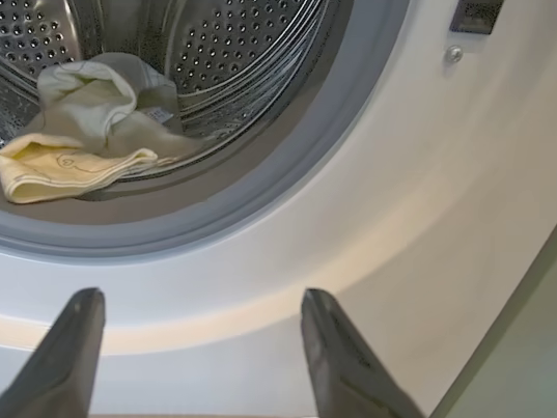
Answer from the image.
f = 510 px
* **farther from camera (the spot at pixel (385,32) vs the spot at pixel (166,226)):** The spot at pixel (166,226).
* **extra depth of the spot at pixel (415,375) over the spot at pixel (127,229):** 112 mm.
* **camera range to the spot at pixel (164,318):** 369 mm.
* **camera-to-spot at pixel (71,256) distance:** 331 mm.
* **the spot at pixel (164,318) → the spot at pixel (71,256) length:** 84 mm.
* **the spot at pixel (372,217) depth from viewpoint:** 336 mm.
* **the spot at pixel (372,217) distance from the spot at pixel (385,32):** 117 mm.
